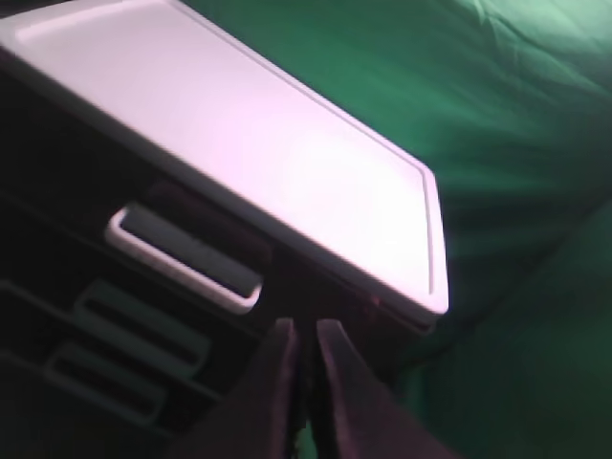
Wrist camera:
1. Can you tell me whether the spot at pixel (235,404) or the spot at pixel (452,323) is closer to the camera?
spot at pixel (235,404)
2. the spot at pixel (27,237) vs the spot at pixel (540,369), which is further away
spot at pixel (540,369)
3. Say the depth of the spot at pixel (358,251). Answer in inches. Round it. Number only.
13
